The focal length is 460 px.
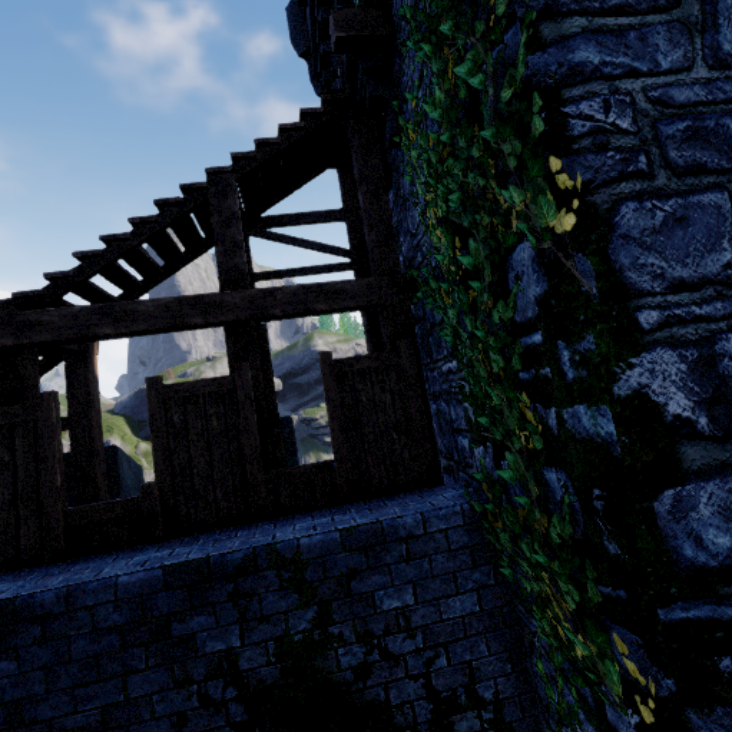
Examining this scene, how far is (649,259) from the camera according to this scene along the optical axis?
246cm

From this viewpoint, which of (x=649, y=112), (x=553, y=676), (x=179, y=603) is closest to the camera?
(x=649, y=112)

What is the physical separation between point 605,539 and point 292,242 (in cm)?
600

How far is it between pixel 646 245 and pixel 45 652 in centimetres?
517

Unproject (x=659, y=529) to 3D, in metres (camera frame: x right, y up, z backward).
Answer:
(1.50, -0.82, -2.43)

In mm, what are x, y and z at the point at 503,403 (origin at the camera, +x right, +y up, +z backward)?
(1026, -267, -3483)

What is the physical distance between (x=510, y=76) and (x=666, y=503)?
2.46m

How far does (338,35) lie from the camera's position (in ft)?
16.0

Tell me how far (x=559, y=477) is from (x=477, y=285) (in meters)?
1.42

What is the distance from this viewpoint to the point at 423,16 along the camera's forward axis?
3.56m

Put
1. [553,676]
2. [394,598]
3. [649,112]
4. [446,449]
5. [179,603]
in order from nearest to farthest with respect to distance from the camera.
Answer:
[649,112], [553,676], [179,603], [394,598], [446,449]

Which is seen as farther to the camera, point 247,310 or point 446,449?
point 446,449

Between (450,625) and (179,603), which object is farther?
(450,625)

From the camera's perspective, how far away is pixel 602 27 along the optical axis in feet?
8.38

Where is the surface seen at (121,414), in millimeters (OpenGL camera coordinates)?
(-40988, -7875, -76661)

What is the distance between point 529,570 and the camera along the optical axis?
3.53 m

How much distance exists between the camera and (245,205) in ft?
23.7

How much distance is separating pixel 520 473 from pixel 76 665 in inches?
149

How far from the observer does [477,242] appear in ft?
11.3

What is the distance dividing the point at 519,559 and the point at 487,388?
132cm

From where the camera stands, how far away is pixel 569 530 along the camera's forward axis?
9.47 feet

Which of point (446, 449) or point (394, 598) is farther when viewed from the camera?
point (446, 449)

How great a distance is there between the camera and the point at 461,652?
4.26 meters
